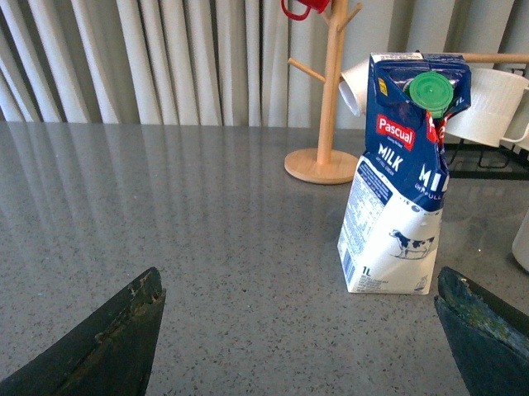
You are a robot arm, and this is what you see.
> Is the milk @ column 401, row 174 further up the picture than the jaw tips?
yes
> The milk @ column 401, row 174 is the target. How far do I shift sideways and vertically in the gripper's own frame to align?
right 0.093 m / down 0.035 m
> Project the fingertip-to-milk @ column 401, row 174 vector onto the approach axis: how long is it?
0.146 m
